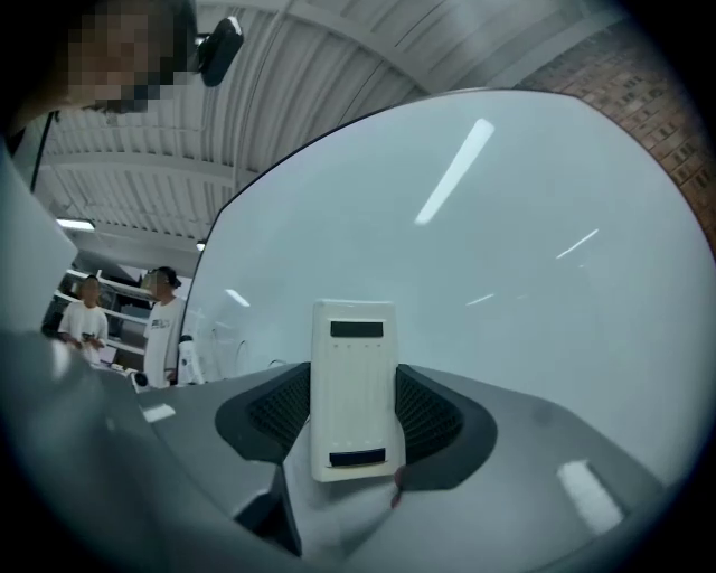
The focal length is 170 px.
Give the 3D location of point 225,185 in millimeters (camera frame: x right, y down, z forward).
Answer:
(-1310, -971, 1282)

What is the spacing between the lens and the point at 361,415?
80 mm

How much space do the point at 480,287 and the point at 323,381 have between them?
0.117 meters

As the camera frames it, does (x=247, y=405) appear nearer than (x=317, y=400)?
Yes

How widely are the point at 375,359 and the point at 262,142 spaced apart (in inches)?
74.46

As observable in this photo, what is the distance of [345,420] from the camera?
3.10 inches

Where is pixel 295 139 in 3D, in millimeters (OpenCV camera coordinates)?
(-540, -1263, 1170)

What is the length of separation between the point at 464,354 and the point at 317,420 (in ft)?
0.321

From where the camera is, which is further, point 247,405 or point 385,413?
point 385,413

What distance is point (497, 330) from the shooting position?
0.289 ft

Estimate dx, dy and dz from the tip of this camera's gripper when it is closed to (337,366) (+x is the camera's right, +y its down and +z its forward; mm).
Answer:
(-4, -8, -21)

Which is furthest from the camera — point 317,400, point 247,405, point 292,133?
point 292,133

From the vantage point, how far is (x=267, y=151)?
4.029 feet

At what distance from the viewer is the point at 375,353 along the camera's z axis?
0.088 m

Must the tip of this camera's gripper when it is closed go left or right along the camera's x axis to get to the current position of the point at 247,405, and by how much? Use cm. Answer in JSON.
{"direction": "left", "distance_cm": 3.1}

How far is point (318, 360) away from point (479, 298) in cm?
11.0

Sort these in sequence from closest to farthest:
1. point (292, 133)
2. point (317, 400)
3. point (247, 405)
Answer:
point (247, 405)
point (317, 400)
point (292, 133)

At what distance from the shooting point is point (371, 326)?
0.295 feet

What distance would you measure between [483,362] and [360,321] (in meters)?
0.083

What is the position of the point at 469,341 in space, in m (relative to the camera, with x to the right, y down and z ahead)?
(0.072, 0.038, 0.094)

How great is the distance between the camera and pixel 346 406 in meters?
0.081

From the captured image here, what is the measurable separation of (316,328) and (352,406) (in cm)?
4.9

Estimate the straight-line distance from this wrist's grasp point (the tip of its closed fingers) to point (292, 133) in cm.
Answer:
176.5

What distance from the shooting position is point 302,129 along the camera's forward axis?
1.097 m

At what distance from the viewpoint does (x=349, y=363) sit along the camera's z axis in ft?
0.282

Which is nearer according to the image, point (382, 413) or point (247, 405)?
point (247, 405)

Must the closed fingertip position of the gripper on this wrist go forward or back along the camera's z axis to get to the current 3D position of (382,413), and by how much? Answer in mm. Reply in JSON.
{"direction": "back", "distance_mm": 25}
